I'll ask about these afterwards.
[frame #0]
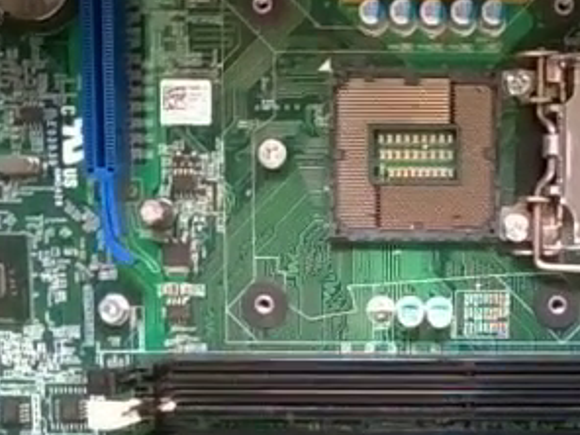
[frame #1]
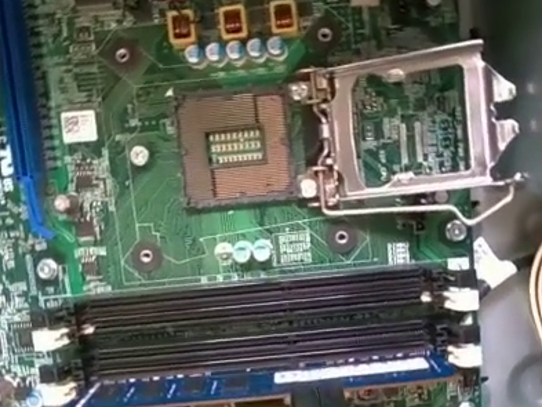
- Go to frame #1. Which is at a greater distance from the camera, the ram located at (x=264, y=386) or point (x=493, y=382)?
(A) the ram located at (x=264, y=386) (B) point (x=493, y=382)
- B
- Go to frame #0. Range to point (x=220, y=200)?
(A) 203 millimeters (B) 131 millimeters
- A
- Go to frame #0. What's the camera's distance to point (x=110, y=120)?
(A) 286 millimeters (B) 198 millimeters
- B
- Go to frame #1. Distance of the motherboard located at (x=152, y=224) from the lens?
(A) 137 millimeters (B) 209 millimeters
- B
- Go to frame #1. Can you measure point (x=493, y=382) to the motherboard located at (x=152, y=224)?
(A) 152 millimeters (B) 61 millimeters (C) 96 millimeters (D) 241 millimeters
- A
